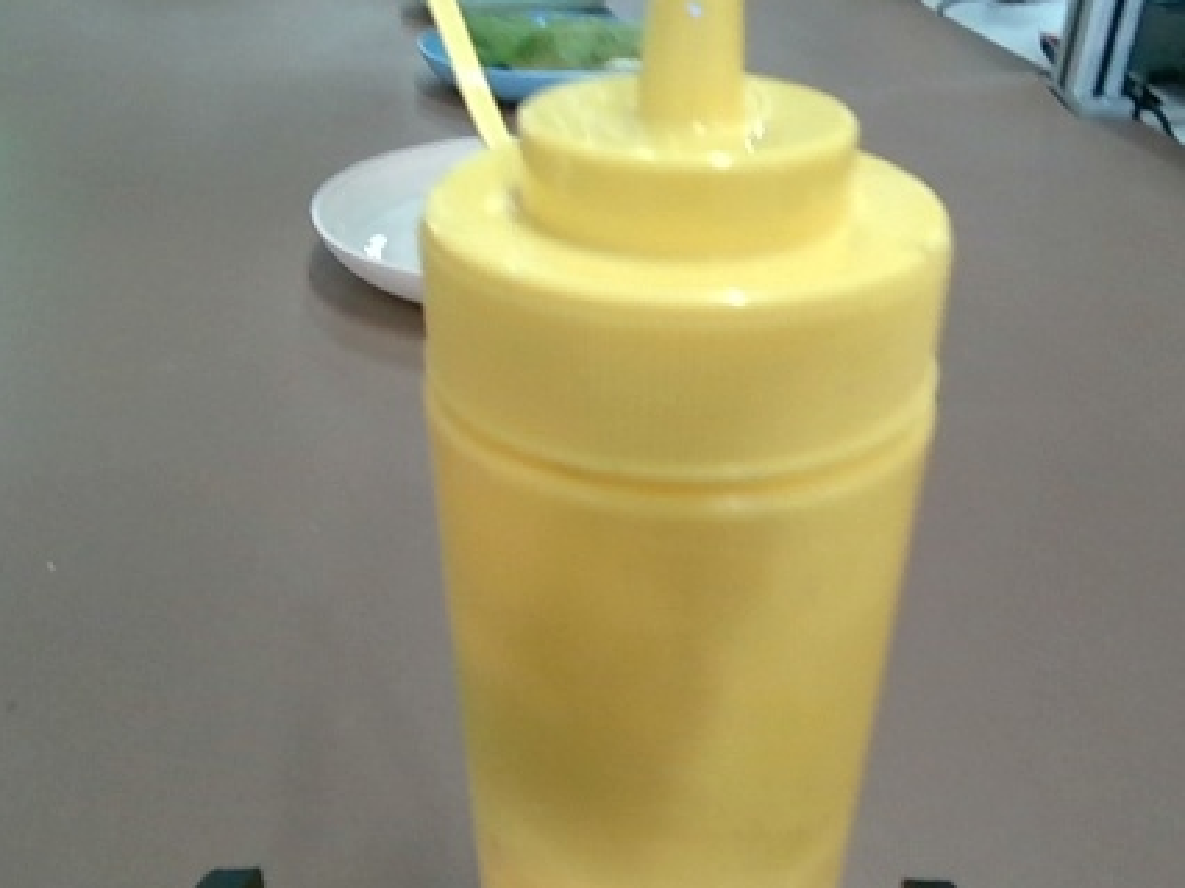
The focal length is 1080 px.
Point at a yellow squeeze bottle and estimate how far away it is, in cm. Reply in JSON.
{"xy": [685, 594], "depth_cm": 11.7}
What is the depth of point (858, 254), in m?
0.105
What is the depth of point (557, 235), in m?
0.108
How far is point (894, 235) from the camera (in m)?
0.109
